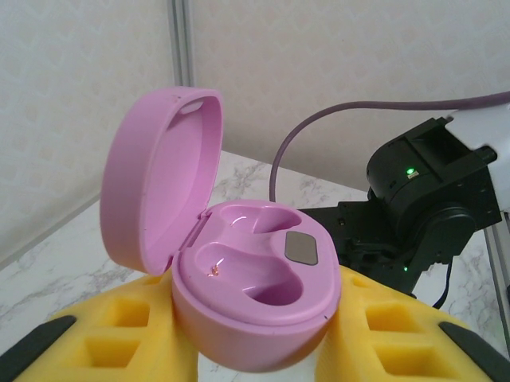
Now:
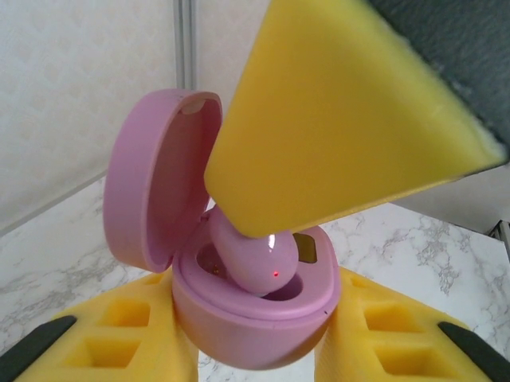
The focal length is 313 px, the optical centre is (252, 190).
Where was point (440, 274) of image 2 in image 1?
hidden
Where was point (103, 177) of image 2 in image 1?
hidden
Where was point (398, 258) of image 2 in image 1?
hidden
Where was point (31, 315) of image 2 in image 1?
hidden
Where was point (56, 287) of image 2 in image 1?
[87, 288]
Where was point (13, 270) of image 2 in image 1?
[48, 276]
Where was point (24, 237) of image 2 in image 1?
[53, 246]
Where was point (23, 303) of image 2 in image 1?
[61, 303]
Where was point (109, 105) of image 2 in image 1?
[117, 121]
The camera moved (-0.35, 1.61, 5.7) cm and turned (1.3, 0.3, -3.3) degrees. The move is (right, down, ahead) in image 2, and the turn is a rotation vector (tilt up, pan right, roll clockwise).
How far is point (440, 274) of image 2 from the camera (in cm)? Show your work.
Same point in image 1: hidden, so can't triangulate
Estimated depth: about 47.5 cm
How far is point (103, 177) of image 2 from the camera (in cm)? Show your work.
Same point in image 1: hidden, so can't triangulate
Estimated depth: about 58.7 cm
